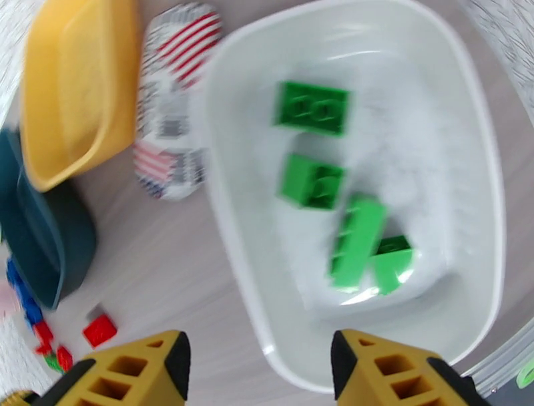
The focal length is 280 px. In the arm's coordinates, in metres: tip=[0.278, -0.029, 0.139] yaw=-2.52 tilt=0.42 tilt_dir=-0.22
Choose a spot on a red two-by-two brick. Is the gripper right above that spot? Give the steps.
Red two-by-two brick: at (101, 330)
Where the gripper would land: (315, 243)
Gap right in the image ≈ -0.254 m
Gap up in the image ≈ -0.139 m
Image right, in the arm's axes = (cos(yaw), sin(yaw)) = (cos(-2.52), sin(-2.52)) = (-0.813, -0.582)
Image up, in the arm's axes = (-sin(yaw), cos(yaw)) = (0.582, -0.813)
Move = gap right · image right + gap up · image up = -0.254 · (-0.813, -0.582) + (-0.139) · (0.582, -0.813) = (0.126, 0.261) m
New position = tip + move = (0.278, -0.029) + (0.126, 0.261) = (0.404, 0.232) m
Length of the move = √(0.126² + 0.261²) = 0.290 m
Lined up (within 0.02 m)? 0.290 ≥ 0.02, so no
